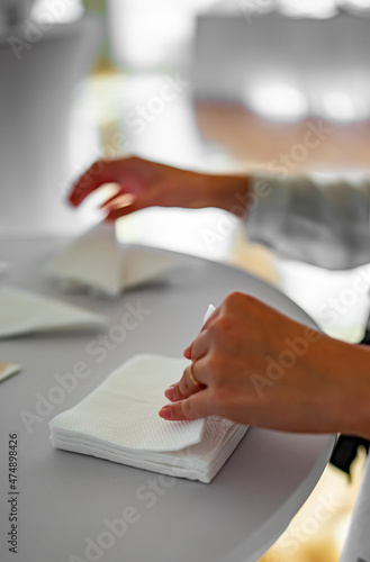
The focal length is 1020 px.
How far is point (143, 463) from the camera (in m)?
0.915
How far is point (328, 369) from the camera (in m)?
0.904
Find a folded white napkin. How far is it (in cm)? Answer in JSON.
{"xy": [142, 424], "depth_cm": 94.3}
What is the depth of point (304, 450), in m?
0.940
